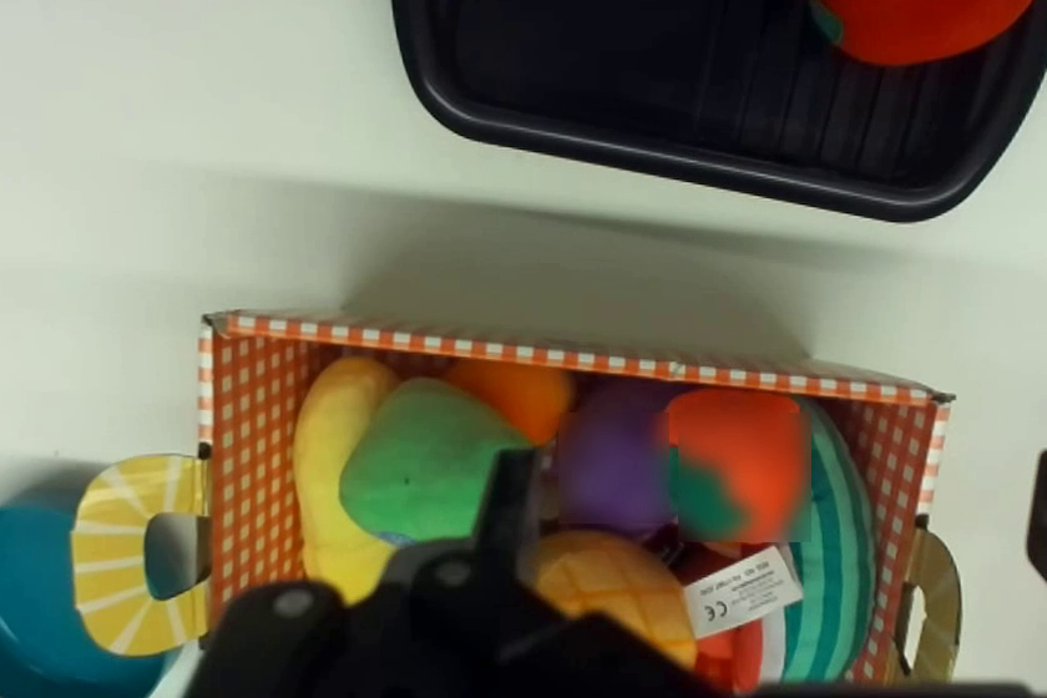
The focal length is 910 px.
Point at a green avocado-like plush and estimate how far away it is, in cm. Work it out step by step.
Location: (414, 480)
Endpoints: (379, 536), (472, 397)
Span in pixels = sqrt((472 - 379)^2 + (536 - 397)^2) = 167 px
Actual span: about 6.0 cm
Depth = focal length * actual span / span in pixels = 910 * 6.0 / 167 = 32.7 cm
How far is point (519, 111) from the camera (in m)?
0.372
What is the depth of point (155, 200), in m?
0.408
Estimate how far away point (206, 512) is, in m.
0.331
